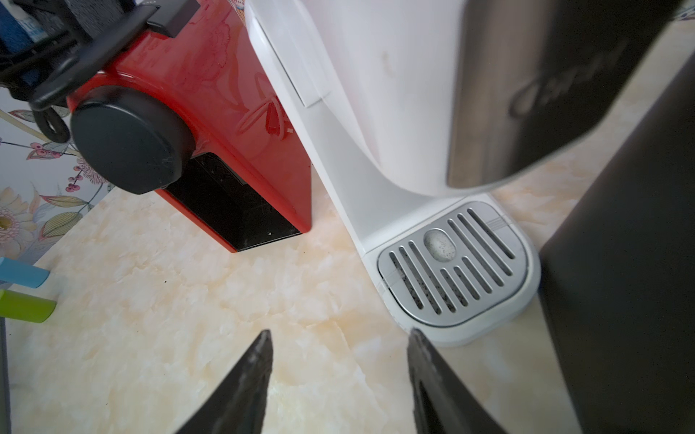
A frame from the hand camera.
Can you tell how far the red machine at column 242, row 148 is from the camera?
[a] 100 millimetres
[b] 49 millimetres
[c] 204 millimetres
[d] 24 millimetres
c

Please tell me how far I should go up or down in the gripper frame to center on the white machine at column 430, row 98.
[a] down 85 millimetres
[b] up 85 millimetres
b

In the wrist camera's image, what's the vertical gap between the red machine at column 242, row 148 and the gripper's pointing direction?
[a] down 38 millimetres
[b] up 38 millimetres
b

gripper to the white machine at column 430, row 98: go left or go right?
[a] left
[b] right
b

